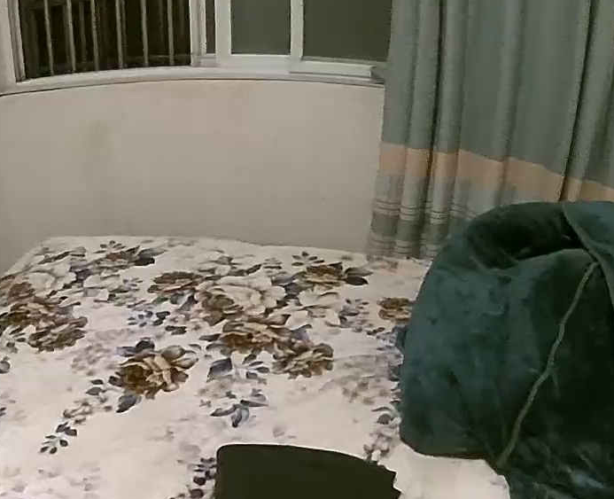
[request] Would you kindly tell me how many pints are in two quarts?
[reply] Four pints
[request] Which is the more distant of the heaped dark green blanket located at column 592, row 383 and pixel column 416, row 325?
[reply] pixel column 416, row 325
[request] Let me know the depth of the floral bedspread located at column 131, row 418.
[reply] approx. 100.9 centimetres
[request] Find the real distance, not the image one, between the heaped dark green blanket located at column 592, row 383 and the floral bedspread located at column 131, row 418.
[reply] approx. 93.1 centimetres
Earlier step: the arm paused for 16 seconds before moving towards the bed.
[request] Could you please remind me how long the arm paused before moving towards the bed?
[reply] 16 seconds
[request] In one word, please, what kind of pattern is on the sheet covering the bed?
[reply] Floral
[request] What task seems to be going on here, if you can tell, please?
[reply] Unclear; possibly tidying a bed
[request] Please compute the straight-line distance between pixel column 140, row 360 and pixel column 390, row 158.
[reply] approx. 101.1 centimetres
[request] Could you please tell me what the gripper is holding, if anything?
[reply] Nothing that can be seen
